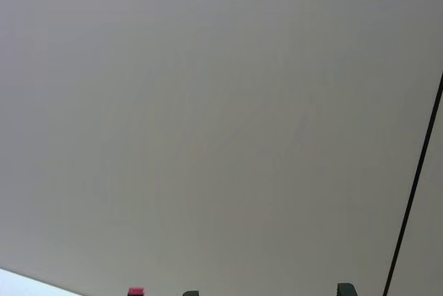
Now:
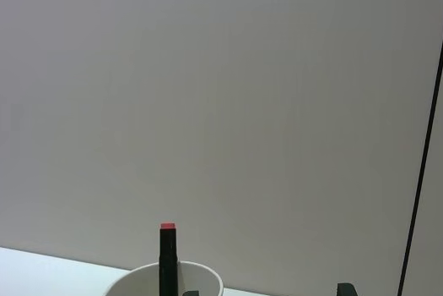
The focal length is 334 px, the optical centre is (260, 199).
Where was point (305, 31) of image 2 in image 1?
[295, 109]
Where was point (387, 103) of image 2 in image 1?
[368, 189]
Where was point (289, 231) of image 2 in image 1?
[263, 291]
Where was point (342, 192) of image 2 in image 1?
[317, 263]
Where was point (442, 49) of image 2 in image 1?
[425, 148]
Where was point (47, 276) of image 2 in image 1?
out of view
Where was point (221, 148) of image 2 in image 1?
[205, 203]
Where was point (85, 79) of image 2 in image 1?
[81, 117]
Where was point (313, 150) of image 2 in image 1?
[293, 220]
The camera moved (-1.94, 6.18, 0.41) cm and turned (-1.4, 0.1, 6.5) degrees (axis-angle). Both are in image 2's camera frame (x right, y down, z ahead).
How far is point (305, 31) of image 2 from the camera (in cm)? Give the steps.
Match in image 1: (295, 109)
Lens distortion: small
Without the rotation = (295, 109) rotated by (1.4, -0.1, -6.5) degrees = (284, 97)
Disparity in y = 97 - 31 = 66 px
Pixels from centre = 97 - 199 = -102 px
Depth = (focal length * move down - pixels from centre * move ahead) / disparity = (334 * 6.18 - (-102) * 0.41) / 66 = (2064.12 - (-41.82)) / 66 = 2105.94 / 66 = 31.9 cm
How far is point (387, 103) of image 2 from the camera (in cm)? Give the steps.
Match in image 1: (368, 189)
Lens distortion: small
Without the rotation = (368, 189) rotated by (1.4, -0.1, -6.5) degrees = (365, 169)
Disparity in y = 169 - 103 = 66 px
Pixels from centre = 169 - 199 = -30 px
Depth = (focal length * move down - pixels from centre * move ahead) / disparity = (334 * 6.18 - (-30) * 0.41) / 66 = (2064.12 - (-12.3)) / 66 = 2076.42 / 66 = 31.5 cm
